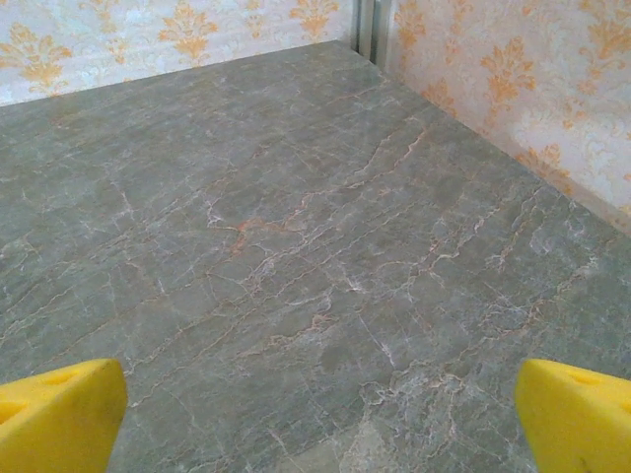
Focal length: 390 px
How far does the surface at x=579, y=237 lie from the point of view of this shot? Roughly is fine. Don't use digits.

twenty-three centimetres

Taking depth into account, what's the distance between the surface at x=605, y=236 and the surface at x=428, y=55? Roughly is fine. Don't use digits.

twenty-seven centimetres

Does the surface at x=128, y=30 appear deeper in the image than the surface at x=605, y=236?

yes

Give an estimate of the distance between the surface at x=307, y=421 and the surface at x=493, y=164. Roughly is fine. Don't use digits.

twenty-three centimetres

